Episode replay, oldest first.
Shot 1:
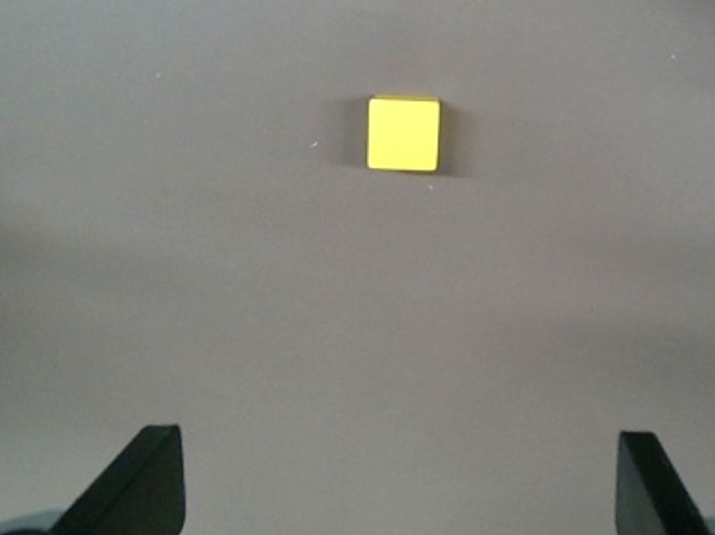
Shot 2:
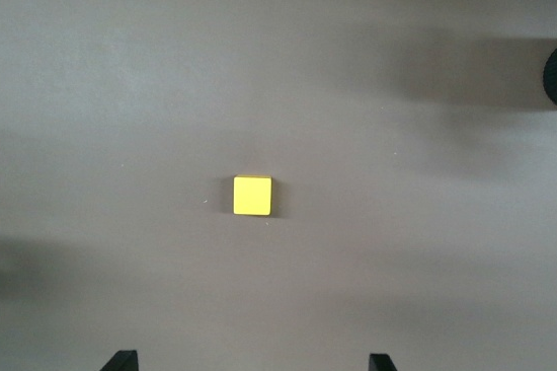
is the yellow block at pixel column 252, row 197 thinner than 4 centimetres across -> nope
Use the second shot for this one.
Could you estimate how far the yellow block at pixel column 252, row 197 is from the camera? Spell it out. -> fifty-three centimetres
